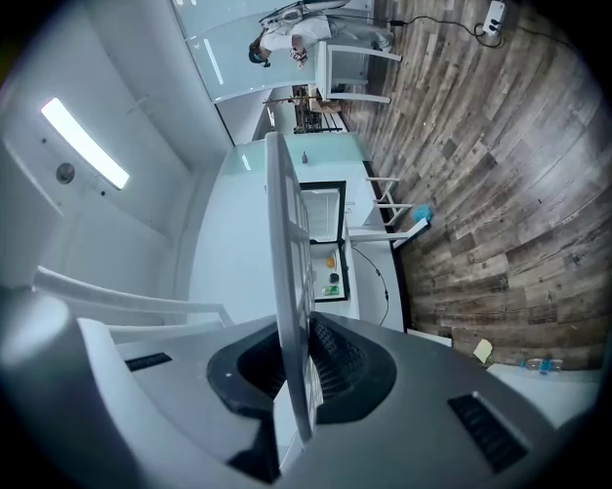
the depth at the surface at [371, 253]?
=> Estimated at 4.9 feet.
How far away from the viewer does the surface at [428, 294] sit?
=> 3.4 feet or so.
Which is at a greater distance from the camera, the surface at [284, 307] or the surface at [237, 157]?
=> It's the surface at [237, 157].
